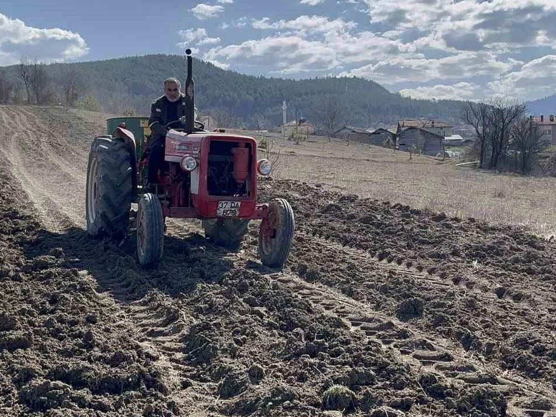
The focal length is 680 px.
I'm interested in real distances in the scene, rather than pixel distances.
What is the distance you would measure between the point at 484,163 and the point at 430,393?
4019 cm

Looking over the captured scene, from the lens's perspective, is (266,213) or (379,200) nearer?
(266,213)

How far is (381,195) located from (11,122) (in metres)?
21.8

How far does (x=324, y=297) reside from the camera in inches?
273

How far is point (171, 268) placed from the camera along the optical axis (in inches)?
308

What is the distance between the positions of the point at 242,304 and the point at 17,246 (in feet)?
11.8

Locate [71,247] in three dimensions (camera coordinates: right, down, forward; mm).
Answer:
(-2686, 501, 8778)

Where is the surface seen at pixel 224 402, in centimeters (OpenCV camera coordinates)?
(-36, 130, 454)

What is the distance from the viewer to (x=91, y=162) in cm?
1011

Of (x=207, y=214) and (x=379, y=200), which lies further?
(x=379, y=200)

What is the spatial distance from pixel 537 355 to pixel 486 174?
103 ft

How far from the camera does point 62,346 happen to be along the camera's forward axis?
521cm

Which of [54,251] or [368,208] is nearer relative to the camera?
[54,251]

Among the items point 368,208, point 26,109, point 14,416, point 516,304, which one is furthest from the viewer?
point 26,109

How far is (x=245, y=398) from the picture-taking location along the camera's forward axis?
452 cm

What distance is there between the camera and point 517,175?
117ft

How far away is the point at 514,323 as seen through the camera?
636 cm

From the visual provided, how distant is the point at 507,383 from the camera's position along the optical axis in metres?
5.02

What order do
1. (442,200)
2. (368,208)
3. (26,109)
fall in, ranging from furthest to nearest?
(26,109), (442,200), (368,208)

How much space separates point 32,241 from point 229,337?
4.24m

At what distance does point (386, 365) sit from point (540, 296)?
3.15m

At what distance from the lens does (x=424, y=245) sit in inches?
387

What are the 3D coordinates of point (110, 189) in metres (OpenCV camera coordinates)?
(-2.11, -0.24, 8.54)
